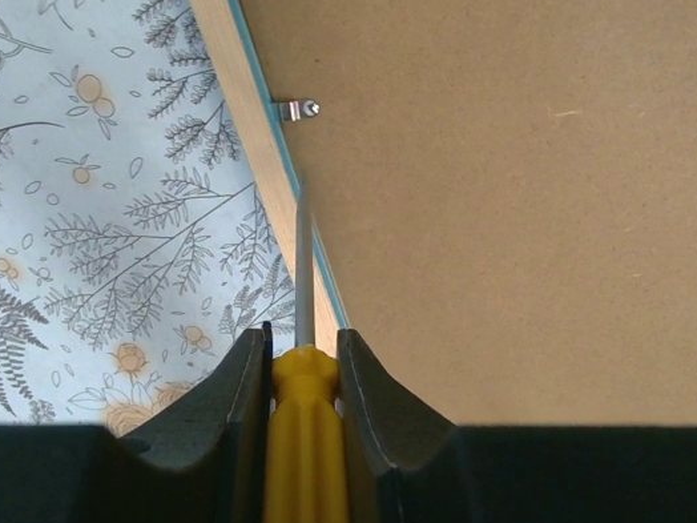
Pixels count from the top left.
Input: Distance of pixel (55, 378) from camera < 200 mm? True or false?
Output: False
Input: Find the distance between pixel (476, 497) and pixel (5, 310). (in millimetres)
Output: Around 343 mm, point to point.
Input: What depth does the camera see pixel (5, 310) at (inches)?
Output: It's about 12.2 in away.
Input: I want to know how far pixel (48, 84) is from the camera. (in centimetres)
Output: Around 24.6 cm.
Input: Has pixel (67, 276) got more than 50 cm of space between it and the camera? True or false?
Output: False
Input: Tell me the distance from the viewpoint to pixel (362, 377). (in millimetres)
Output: 103 mm, roughly.
